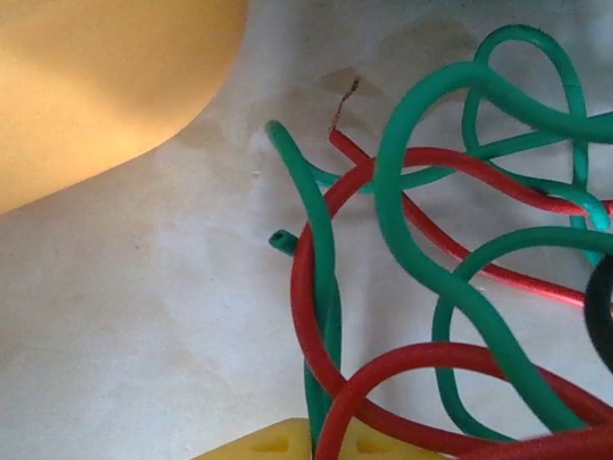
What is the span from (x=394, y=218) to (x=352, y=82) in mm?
70

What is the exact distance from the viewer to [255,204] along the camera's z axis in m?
0.117

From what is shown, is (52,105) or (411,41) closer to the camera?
(52,105)

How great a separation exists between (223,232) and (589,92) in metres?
0.094

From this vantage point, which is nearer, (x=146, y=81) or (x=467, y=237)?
(x=146, y=81)

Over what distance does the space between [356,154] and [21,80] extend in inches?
2.67

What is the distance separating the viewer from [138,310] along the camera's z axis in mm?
109

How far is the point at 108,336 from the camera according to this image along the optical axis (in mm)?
108

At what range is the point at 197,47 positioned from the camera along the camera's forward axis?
0.094m

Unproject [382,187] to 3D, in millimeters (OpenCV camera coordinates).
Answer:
(10, -5, 66)

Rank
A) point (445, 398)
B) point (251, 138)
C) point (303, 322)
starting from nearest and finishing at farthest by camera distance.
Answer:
point (303, 322) < point (445, 398) < point (251, 138)

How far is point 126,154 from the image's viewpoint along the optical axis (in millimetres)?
109

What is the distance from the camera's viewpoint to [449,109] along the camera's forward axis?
124mm

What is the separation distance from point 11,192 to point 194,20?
0.049 meters

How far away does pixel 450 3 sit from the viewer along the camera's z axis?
134 millimetres

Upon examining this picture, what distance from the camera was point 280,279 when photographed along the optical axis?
0.366 ft

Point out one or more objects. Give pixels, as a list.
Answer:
- thin red cable (301, 294)

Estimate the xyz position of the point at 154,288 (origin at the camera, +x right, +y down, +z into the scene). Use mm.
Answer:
(-32, 12, 111)
